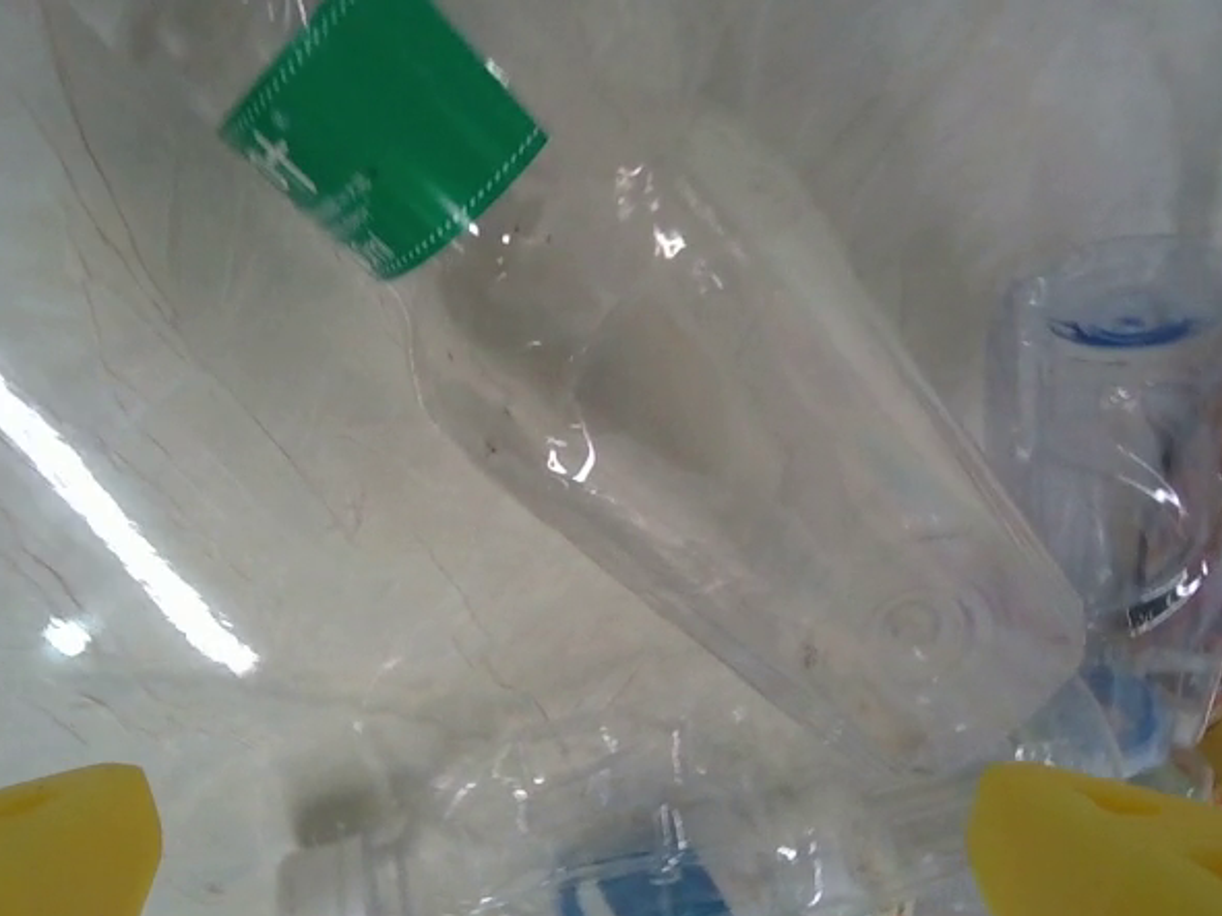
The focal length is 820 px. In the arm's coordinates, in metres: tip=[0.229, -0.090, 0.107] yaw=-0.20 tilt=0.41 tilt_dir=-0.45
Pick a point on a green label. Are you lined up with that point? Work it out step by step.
Green label: pixel (393, 141)
Where the gripper would land: (387, 464)
Offset right in the picture ≈ -0.002 m
Offset up in the picture ≈ 0.066 m
Picture right, in the arm's axes = (cos(yaw), sin(yaw)) = (cos(-0.20), sin(-0.20)) = (0.980, -0.199)
Picture up, in the arm's axes = (-sin(yaw), cos(yaw)) = (0.199, 0.980)
Move = offset right × picture right + offset up × picture up = -0.002 × (0.980, -0.199) + 0.066 × (0.199, 0.980) = (0.011, 0.065) m
Target = tip + move = (0.229, -0.090) + (0.011, 0.065) = (0.240, -0.025) m
Distance to move = √(0.011² + 0.065²) = 0.066 m
Lined up (within 0.02 m)? 0.066 ≥ 0.02, so no
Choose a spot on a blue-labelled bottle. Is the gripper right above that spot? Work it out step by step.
Blue-labelled bottle: pixel (619, 910)
Where the gripper would land: (387, 464)
Offset right in the picture ≈ 0.045 m
Offset up in the picture ≈ -0.146 m
Picture right, in the arm's axes = (cos(yaw), sin(yaw)) = (cos(-0.20), sin(-0.20)) = (0.980, -0.199)
Picture up, in the arm's axes = (-sin(yaw), cos(yaw)) = (0.199, 0.980)
Move = offset right × picture right + offset up × picture up = 0.045 × (0.980, -0.199) + (-0.146) × (0.199, 0.980) = (0.015, -0.152) m
Target = tip + move = (0.229, -0.090) + (0.015, -0.152) = (0.244, -0.242) m
Distance to move = √(0.015² + (-0.152)²) = 0.153 m
Lined up (within 0.02 m)? 0.153 ≥ 0.02, so no
